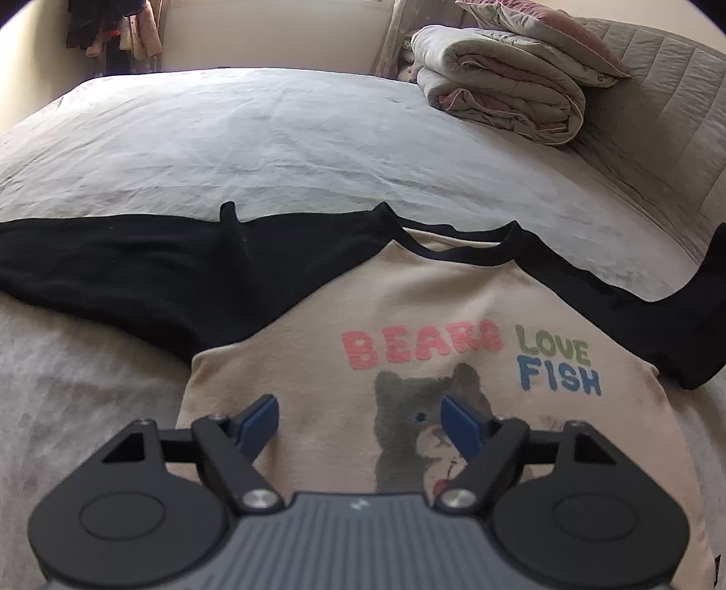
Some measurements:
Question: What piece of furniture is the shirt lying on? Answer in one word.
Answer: Bed

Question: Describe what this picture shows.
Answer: A beige shirt with black sleeves, a bear picture and colourful lettering lies on a pale sheet, with folded bedding behind it and a dark gripper in the foreground.

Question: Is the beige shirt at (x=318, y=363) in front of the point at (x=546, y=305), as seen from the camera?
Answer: Yes.

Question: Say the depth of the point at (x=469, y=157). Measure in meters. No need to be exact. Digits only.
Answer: 0.52

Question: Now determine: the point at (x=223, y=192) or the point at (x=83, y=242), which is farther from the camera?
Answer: point at (x=223, y=192)

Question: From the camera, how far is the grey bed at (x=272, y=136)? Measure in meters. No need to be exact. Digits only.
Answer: 0.44

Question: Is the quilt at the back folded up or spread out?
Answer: Folded up

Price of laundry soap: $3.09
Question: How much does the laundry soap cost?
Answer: $3.09

